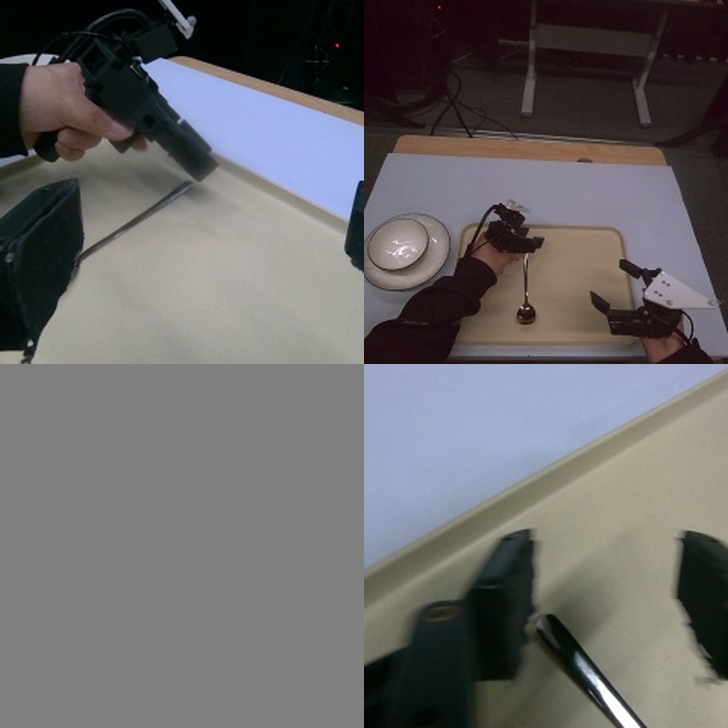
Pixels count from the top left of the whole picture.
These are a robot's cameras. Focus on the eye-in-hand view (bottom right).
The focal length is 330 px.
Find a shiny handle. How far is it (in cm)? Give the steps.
Location: (589, 678)
Edges: (576, 684), (597, 666)
Span in pixels = sqrt((597 - 576)^2 + (684 - 666)^2) = 28 px
Real span: about 1.0 cm
Depth = focal length * real span / span in pixels = 330 * 1.0 / 28 = 11.8 cm
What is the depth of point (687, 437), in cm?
18.9
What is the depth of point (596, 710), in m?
0.121
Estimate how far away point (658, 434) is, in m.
0.184
